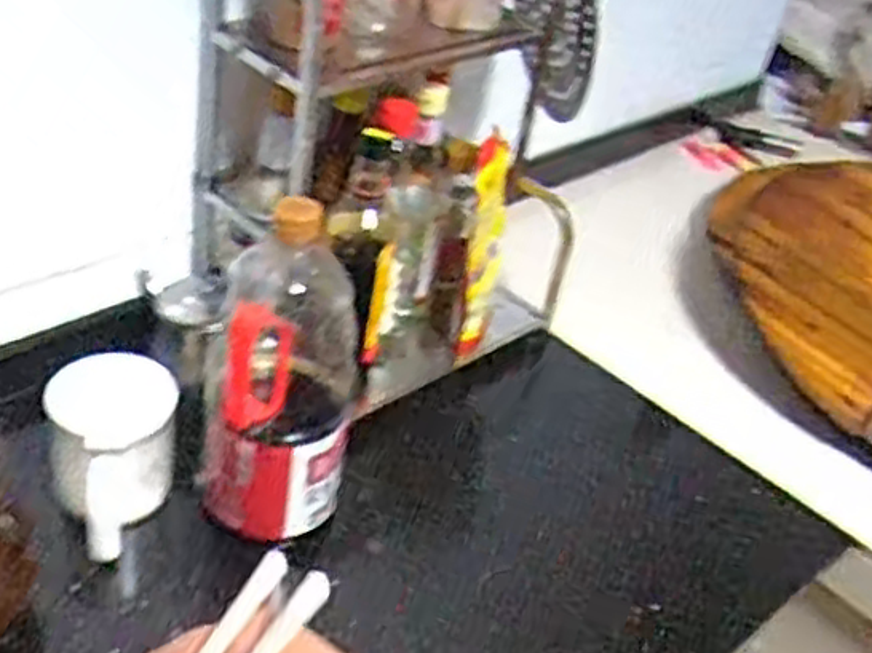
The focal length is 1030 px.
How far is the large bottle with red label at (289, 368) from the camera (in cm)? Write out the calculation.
Opposite edges: (287, 195), (276, 543)
True span ≈ 27.1 cm
Apparent span = √((287 − 276)² + (543 − 195)²) = 348 px
Depth = focal length × true span ÷ apparent span = 1030 × 27.1 ÷ 348 = 80.2 cm
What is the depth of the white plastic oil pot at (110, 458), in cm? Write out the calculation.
Opposite edges: (107, 351), (107, 564)
True span ≈ 17.3 cm
Apparent span = 564 − 351 = 213 px
Depth = focal length × true span ÷ apparent span = 1030 × 17.3 ÷ 213 = 83.7 cm
